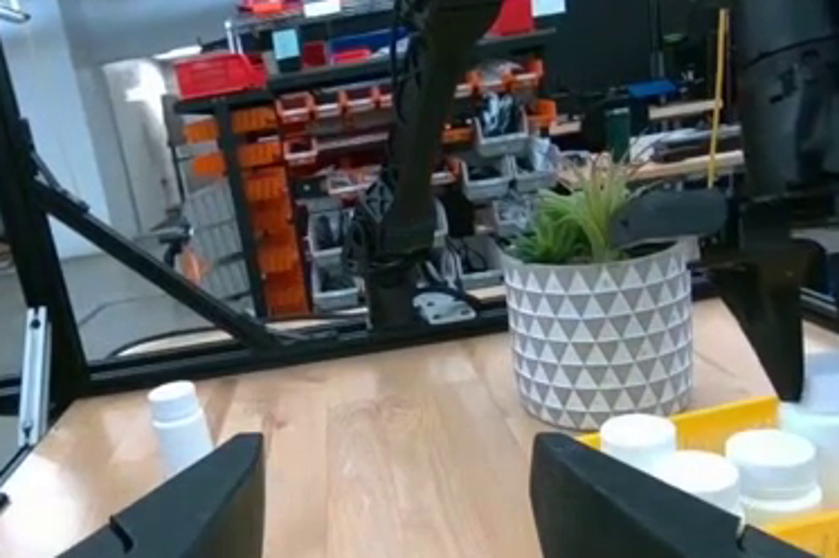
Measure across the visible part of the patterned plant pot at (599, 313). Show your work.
Real span ≈ 12.4 cm
Opposite edges: (514, 345), (691, 333)
Span in the image = √((691 - 514)² + (345 - 333)²) = 177 px
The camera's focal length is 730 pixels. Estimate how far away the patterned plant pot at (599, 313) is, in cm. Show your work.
Depth = focal length × real span / span in the image = 730 × 12.4 / 177 = 51.1 cm
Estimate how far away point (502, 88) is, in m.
2.17
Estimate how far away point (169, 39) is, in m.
4.86
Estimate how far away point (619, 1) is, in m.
4.02
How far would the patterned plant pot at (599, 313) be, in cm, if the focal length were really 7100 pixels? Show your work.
Depth = focal length × real span / span in the image = 7100 × 12.4 / 177 = 497.4 cm
